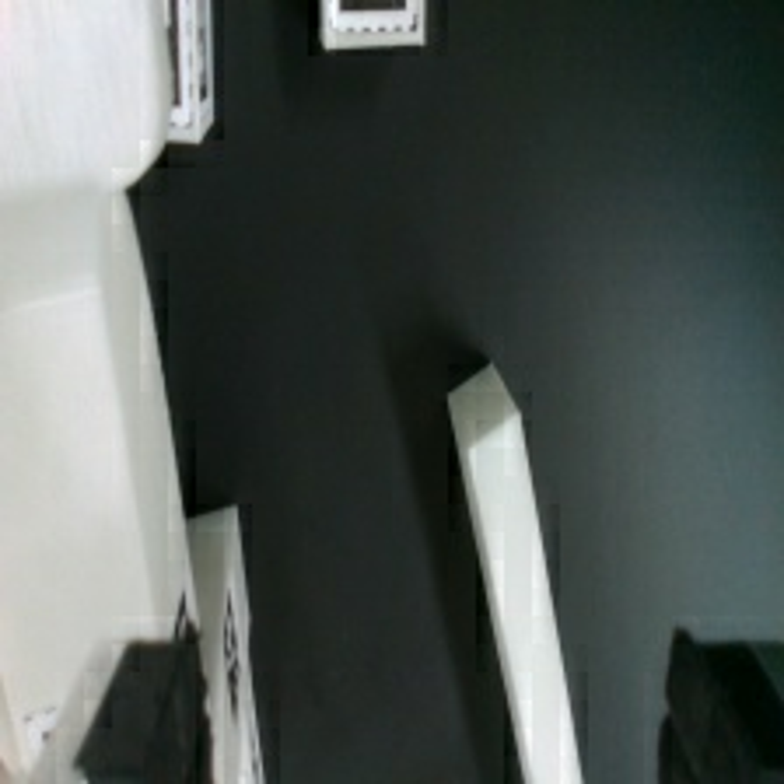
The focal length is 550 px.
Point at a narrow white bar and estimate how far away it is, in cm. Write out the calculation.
Position in the image: (509, 579)
Edge pixels: (483, 584), (548, 571)
Size in pixels = √((548 − 483)² + (584 − 571)²) = 66 px
True size ≈ 2.5 cm
Distance = focal length × true size / size in pixels = 550 × 2.5 / 66 = 20.8 cm
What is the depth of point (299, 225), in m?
0.20
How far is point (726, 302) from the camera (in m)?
0.24
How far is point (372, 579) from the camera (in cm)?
23.9
